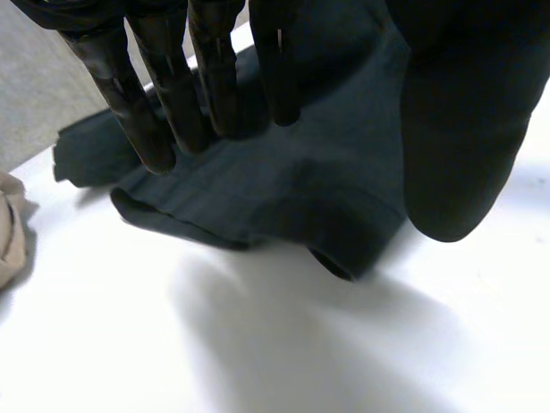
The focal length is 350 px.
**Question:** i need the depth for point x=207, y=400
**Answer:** 168 millimetres

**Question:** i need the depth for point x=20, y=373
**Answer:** 213 millimetres

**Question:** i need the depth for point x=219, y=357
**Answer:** 182 millimetres

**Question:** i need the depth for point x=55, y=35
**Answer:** 647 millimetres

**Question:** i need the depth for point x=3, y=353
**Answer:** 230 millimetres

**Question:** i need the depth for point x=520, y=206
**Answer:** 190 millimetres

